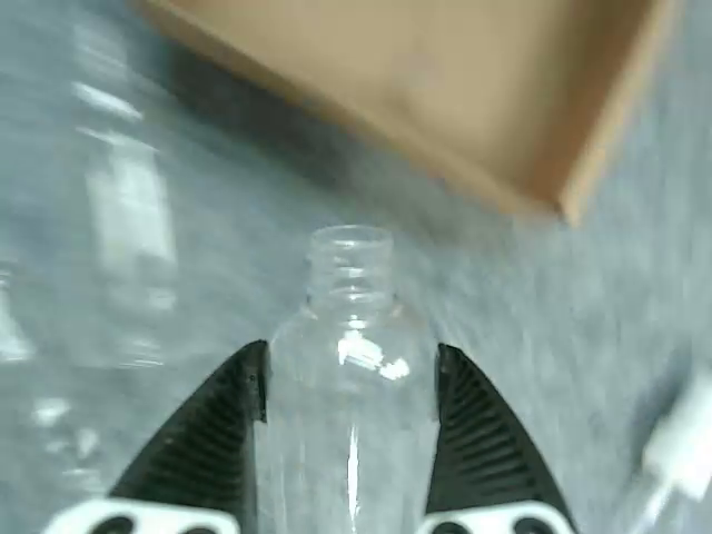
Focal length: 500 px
[request] need distance the spot at (79, 306) to the spot at (674, 240)
Measure in centimeters.
[reply] 23.1 cm
[request] need distance the spot at (91, 399) to the spot at (157, 145)
Measure in centimeters.
[reply] 10.0 cm
[request] need distance the spot at (454, 488) to the spot at (6, 406)
Measure in centimeters.
[reply] 18.7 cm
[request] Find the distance between the spot at (91, 399) and the camera. Measure in centimeters.
[reply] 19.3 cm
